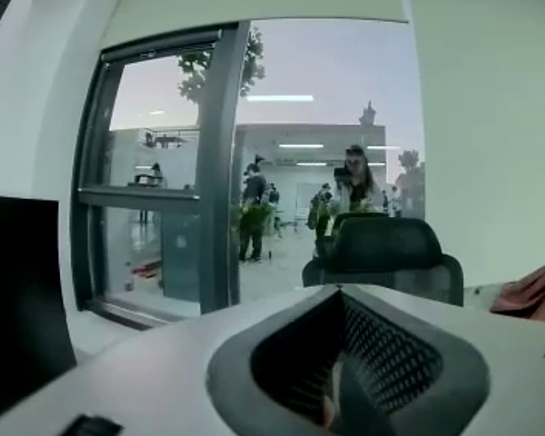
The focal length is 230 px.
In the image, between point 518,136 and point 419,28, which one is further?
point 419,28

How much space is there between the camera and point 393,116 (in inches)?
30.87

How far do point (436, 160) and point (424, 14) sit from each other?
72.1cm

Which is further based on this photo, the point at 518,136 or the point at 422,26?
the point at 422,26

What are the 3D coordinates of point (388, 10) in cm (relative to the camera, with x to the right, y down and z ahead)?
(47.3, -93.1, 69.1)

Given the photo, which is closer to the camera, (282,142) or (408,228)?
(408,228)

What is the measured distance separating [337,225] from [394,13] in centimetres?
100.8

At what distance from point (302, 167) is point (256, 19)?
0.742 metres

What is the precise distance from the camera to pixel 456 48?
622 mm

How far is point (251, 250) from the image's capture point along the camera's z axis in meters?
1.056

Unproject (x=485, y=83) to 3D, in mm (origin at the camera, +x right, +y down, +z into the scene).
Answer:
(882, -548, 603)

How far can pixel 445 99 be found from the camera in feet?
2.194

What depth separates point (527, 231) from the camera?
0.610 m

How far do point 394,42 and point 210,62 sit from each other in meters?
0.895

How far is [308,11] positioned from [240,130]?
63.4cm

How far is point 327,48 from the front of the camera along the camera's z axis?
2.715 feet

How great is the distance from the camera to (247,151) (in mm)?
1003

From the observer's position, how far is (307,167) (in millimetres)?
933

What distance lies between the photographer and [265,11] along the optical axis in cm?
84.3

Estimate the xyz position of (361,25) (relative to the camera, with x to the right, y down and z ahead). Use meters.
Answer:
(0.353, -0.856, 0.761)

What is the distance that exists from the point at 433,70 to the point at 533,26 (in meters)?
0.819
